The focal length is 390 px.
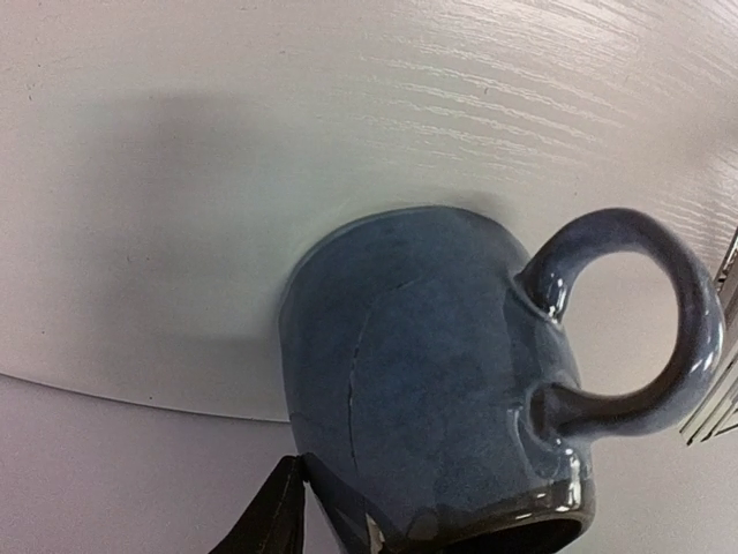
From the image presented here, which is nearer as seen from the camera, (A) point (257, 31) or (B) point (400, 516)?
(B) point (400, 516)

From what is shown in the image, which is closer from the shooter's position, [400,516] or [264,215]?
[400,516]

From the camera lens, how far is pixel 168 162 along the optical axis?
102mm

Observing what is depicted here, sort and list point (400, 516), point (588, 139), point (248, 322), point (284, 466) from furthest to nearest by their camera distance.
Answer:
point (248, 322)
point (588, 139)
point (284, 466)
point (400, 516)

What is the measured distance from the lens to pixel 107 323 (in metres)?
0.130

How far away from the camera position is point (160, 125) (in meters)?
0.096

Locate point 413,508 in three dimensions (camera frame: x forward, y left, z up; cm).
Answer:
(6.1, -1.0, -4.2)

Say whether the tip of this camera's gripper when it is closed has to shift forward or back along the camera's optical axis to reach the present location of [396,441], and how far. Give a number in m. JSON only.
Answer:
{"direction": "back", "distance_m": 0.024}

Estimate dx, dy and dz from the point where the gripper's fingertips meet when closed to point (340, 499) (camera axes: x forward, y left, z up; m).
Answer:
(-0.020, 0.003, 0.005)

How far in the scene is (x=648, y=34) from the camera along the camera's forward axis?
0.281 feet

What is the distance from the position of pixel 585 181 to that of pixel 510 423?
87mm

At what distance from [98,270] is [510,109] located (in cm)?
14.4

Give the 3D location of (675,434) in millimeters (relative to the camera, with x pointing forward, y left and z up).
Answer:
(170, -193, -100)

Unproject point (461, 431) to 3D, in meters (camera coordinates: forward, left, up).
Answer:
(0.065, -0.019, -0.029)

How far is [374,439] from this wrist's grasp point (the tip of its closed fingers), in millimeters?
29

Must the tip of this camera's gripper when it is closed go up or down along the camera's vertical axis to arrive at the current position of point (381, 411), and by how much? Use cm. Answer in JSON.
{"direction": "up", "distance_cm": 2.5}

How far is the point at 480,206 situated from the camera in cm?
11.5

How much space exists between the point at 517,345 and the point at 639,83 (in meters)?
0.097

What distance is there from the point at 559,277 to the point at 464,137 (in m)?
0.047

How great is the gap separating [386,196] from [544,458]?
0.262 ft

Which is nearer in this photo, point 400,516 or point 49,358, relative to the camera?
point 400,516

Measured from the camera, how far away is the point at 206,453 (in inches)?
5.80

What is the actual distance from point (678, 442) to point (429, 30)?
25.3 centimetres

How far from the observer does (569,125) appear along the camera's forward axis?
102 millimetres

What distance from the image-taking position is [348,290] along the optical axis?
9.7 centimetres

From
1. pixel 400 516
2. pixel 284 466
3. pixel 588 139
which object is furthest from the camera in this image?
pixel 588 139

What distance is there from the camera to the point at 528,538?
0.219ft
